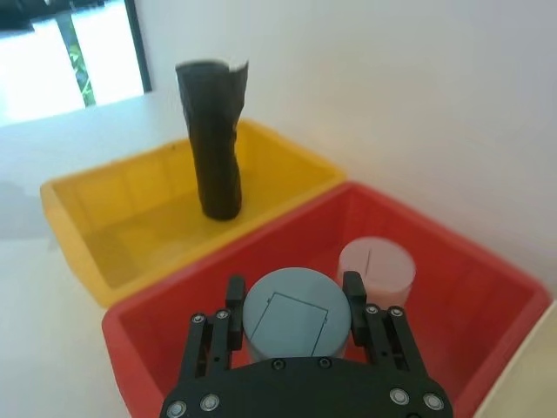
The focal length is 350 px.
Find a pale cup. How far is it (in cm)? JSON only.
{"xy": [373, 266], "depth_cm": 22.6}
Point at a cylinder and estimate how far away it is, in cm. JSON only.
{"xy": [290, 313], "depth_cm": 15.0}
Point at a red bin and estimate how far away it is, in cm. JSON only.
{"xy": [470, 305], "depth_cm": 26.7}
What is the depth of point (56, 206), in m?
0.29
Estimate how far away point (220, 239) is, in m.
0.26
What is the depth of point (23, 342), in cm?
26.9
